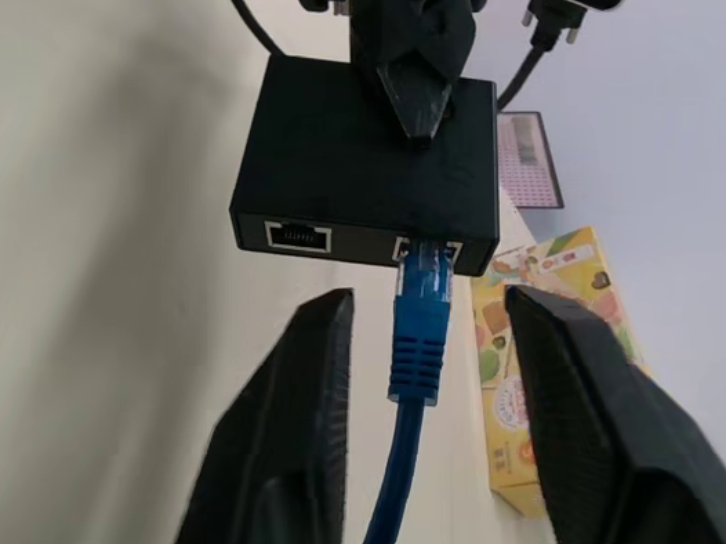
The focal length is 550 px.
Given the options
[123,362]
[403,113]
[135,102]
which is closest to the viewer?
[403,113]

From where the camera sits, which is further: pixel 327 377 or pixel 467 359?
pixel 467 359

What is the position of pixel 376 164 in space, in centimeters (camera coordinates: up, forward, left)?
(2.4, 12.1, -0.3)

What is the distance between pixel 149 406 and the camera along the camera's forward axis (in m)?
0.172

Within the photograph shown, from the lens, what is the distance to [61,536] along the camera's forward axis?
139 mm

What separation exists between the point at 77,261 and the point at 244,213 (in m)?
0.080

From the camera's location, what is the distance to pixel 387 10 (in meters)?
0.121

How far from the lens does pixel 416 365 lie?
113mm

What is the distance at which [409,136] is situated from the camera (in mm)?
120

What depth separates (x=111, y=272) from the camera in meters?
0.176

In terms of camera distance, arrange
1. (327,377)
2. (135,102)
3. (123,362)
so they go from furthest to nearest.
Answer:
(135,102) → (123,362) → (327,377)

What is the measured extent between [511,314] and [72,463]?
123 mm

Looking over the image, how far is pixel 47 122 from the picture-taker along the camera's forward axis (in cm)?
17.5

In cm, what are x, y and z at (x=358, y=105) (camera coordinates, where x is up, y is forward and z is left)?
(3.9, 12.6, 0.1)

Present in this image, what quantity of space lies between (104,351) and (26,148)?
66mm

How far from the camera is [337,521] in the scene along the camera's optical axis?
0.071 m

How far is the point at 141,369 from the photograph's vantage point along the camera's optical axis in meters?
0.174

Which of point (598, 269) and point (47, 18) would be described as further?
point (598, 269)

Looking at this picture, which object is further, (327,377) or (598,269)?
(598,269)

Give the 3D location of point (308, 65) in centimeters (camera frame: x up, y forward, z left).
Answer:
(4.9, 12.9, 1.3)

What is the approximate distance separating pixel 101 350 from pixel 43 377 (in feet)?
0.062

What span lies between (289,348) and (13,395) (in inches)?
4.01

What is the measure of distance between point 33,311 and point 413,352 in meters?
0.108
